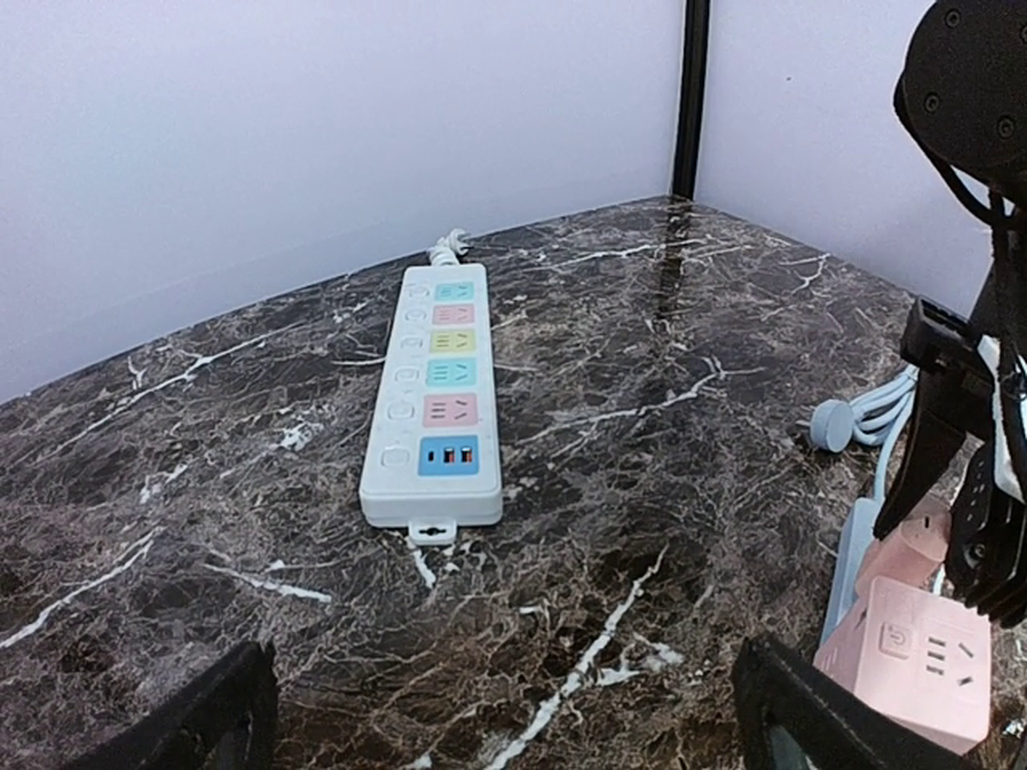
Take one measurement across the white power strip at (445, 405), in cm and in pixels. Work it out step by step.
Physical size ≈ 7.7 cm
Edges: (376, 405), (495, 405)
Apparent size = 495 - 376 = 119 px
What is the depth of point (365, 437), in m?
0.373
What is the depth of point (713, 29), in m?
0.730
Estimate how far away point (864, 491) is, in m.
0.313
